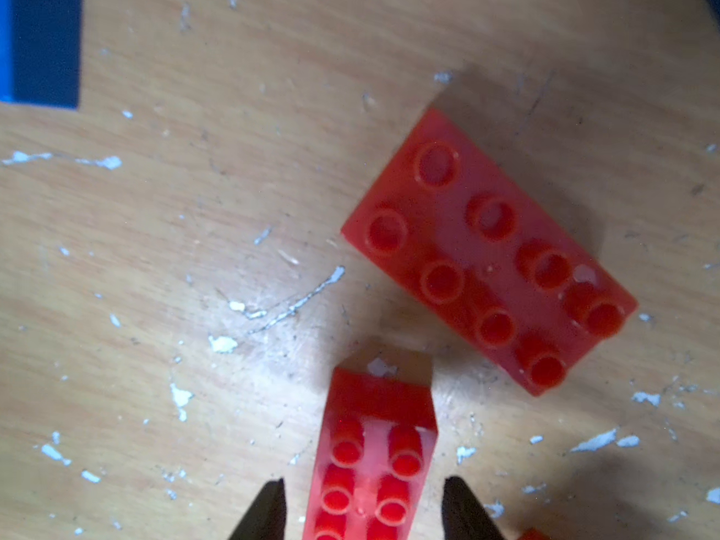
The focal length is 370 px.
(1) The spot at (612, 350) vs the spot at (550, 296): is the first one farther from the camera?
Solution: yes
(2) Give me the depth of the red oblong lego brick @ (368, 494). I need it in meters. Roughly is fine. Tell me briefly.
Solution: Approximately 0.10 metres.
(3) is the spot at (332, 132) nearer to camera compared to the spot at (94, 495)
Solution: yes
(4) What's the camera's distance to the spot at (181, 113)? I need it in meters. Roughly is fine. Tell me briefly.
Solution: 0.10 metres or so.
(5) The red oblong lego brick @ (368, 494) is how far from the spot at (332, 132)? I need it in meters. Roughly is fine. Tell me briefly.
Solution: 0.09 metres
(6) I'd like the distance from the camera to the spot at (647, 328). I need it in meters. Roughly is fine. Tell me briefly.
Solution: Roughly 0.11 metres.
